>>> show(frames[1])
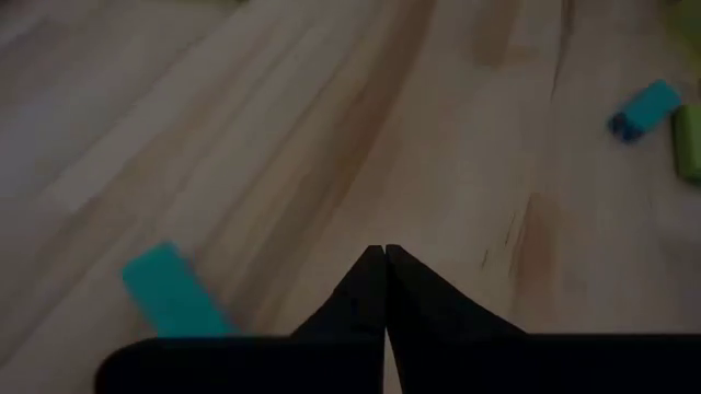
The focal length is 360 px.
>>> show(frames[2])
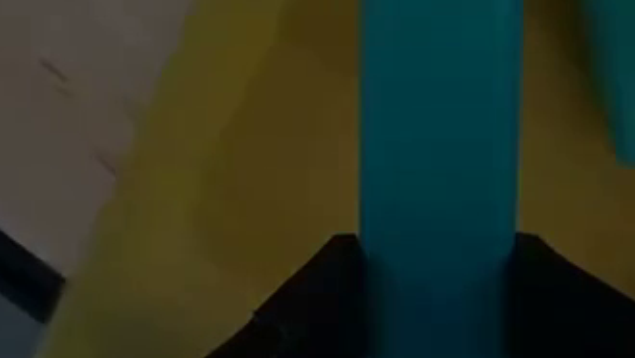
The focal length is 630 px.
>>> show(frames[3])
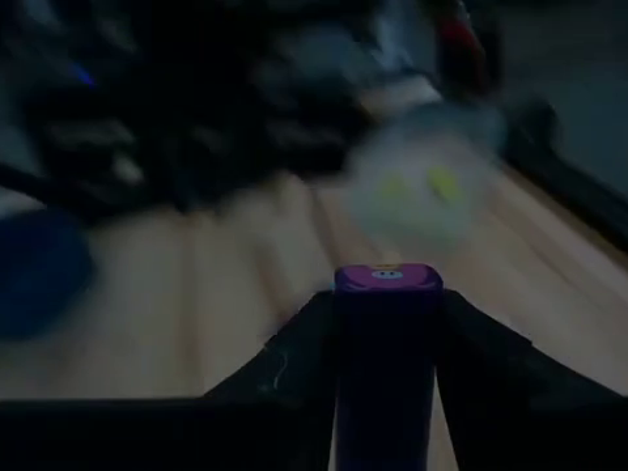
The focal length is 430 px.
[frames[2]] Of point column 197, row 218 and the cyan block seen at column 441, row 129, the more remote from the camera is point column 197, row 218.
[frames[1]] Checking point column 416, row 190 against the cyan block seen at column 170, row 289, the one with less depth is the cyan block seen at column 170, row 289.
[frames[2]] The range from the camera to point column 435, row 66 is 8.7cm.
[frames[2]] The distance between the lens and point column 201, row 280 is 18.8cm.
